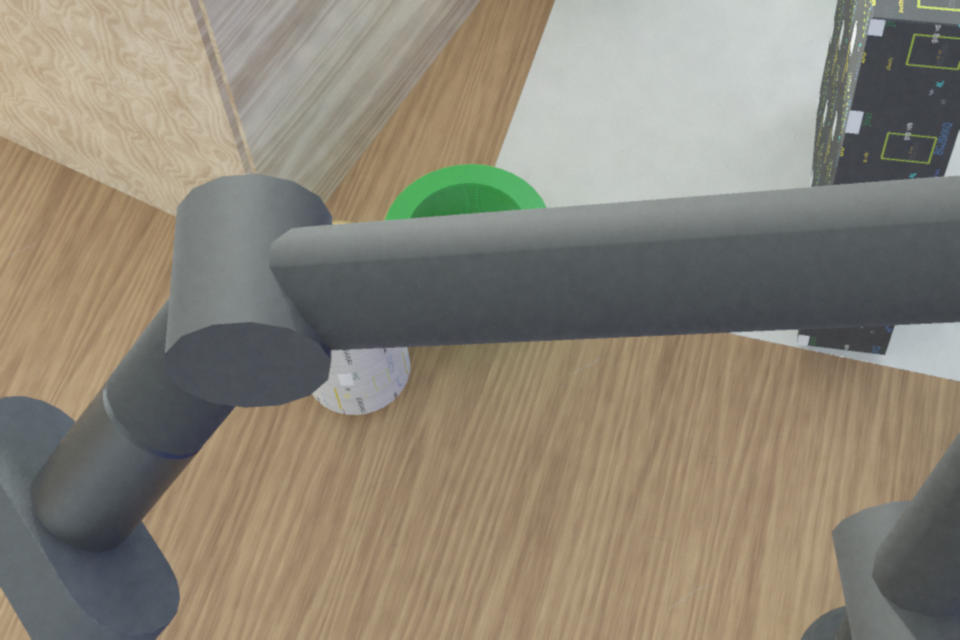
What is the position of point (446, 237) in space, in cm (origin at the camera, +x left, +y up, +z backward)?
(1.1, 2.8, -49.4)

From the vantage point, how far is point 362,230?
1.678 feet

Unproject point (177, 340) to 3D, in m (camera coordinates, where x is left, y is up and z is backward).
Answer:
(0.106, -0.007, -0.507)

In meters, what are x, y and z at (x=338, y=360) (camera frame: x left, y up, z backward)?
(0.082, -0.024, -0.839)

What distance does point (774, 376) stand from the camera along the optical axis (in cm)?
89.5

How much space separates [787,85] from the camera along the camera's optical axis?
40.15 inches

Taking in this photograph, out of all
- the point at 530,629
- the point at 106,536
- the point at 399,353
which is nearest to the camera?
the point at 106,536

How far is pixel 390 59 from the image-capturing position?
3.255 feet

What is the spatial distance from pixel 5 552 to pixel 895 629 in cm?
38.0

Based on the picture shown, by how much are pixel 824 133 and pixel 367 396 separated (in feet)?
1.066

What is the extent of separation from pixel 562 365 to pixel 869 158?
24.8 centimetres

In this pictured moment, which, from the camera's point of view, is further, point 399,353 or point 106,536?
point 399,353

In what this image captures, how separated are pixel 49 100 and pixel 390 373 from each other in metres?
0.301

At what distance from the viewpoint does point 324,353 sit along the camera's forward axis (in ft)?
1.703

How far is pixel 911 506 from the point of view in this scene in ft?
1.975

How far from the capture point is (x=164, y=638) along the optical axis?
828 millimetres

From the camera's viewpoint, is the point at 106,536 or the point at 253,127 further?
the point at 253,127

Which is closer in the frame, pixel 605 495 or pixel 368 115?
pixel 605 495

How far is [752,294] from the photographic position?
0.456 metres

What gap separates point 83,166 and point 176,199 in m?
0.086

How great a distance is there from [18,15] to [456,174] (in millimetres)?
287

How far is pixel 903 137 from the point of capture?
727 millimetres

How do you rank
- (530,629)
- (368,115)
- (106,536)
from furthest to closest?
1. (368,115)
2. (530,629)
3. (106,536)
